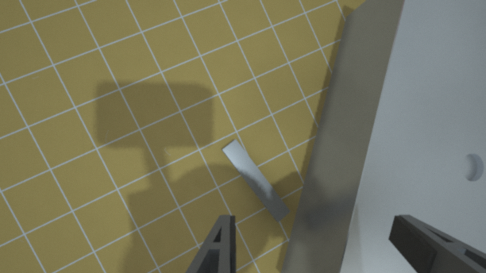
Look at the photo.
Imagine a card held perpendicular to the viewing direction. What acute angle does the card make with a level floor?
Approx. 13 deg.
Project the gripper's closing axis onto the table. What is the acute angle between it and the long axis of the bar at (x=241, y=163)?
Approx. 52 deg.
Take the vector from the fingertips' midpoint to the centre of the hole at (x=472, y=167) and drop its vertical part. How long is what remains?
Approx. 11 cm.
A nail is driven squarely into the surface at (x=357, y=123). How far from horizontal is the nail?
Approx. 0 deg.
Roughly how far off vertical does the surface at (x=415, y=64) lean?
Approx. 90 deg.
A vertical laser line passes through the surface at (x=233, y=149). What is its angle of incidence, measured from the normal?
Approx. 0 deg.
